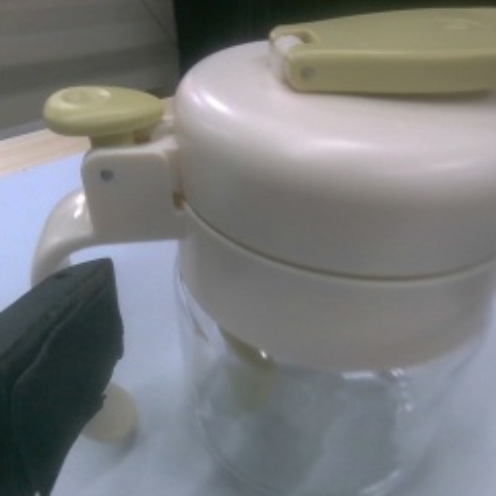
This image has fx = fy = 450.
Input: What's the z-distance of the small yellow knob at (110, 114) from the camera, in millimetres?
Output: The small yellow knob at (110, 114) sits about 81 millimetres away.
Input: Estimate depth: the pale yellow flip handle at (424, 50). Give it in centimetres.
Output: Approximately 7.8 centimetres.
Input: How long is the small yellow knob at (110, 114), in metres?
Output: I make the small yellow knob at (110, 114) about 0.020 metres.
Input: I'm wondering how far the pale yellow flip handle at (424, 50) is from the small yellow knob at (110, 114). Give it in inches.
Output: 2.2 inches
